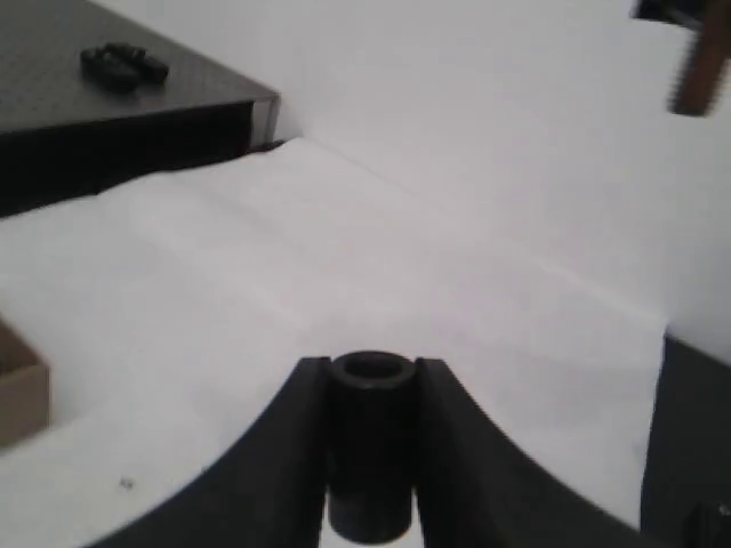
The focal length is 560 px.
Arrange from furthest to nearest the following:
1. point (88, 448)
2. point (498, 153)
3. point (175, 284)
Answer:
point (498, 153) → point (175, 284) → point (88, 448)

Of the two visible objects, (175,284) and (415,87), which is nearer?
(175,284)

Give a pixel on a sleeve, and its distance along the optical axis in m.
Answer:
(368, 457), 0.104 m

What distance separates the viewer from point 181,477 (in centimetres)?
37.8

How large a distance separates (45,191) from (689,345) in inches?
29.02

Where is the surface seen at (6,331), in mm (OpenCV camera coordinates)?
(-245, 56, 389)

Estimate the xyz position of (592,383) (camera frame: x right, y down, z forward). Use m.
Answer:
(0.220, 0.130, 0.552)

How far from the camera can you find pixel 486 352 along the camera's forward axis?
549 mm

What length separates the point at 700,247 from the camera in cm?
58.7

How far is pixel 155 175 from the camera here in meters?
0.671

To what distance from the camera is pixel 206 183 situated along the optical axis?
683 mm

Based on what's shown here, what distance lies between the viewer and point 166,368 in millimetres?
439

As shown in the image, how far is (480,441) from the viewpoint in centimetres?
8.3

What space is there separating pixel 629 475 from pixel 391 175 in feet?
1.492

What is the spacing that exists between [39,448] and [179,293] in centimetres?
16.7

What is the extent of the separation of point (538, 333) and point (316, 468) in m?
0.534

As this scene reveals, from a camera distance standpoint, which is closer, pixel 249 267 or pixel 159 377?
pixel 159 377

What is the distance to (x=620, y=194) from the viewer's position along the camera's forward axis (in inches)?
24.12
